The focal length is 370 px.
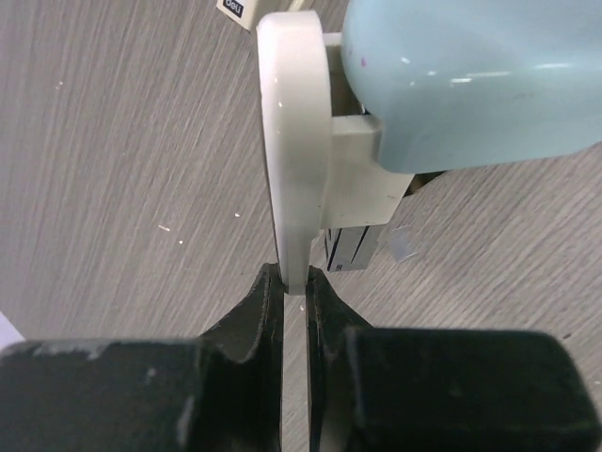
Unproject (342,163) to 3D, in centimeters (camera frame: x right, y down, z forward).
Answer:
(0.7, -1.1, 6.5)

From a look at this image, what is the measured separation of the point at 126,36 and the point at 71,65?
64 millimetres

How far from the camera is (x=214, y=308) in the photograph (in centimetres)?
26.6

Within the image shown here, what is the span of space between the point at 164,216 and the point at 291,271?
0.620 ft

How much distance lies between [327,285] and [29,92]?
330 millimetres

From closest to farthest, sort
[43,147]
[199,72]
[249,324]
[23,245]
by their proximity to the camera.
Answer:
[249,324], [199,72], [43,147], [23,245]

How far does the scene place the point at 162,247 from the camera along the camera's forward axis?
0.276m

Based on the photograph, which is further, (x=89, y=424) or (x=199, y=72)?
(x=199, y=72)

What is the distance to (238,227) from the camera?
24.2cm

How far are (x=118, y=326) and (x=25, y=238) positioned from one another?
0.137m

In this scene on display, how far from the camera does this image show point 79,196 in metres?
0.306

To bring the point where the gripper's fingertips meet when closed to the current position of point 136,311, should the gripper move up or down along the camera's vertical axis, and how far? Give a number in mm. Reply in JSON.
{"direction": "down", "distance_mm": 51}

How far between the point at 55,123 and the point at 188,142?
141mm

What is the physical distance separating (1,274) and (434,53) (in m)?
0.487

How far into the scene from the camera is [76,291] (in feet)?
1.104

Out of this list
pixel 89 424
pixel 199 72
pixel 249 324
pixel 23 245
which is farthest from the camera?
pixel 23 245

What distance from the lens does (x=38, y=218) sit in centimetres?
33.9

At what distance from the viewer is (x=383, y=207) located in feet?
0.279

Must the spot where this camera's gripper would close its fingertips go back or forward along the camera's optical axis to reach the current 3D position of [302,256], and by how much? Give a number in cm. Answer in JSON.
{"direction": "back", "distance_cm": 4.9}

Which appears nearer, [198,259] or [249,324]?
[249,324]

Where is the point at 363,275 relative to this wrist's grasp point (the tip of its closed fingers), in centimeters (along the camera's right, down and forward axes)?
(3.9, 0.9, 6.2)

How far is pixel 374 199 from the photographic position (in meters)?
0.080

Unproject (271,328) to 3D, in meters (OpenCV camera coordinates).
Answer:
(-0.007, 0.023, 0.085)

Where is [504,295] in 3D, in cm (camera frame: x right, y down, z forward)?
(10.0, 3.3, 18.1)

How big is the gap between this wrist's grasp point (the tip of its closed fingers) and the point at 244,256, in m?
0.102

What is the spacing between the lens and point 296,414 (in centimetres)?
25.4

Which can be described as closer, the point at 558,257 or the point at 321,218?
the point at 321,218
